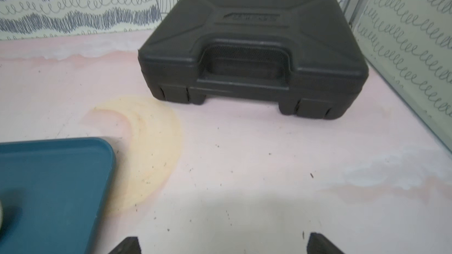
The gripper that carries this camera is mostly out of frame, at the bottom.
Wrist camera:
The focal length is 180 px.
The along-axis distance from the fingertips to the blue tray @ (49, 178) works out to 8.0 cm.
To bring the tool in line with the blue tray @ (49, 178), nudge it left.
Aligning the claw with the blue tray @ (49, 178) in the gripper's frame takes 16.7 cm left and 2.2 cm down.
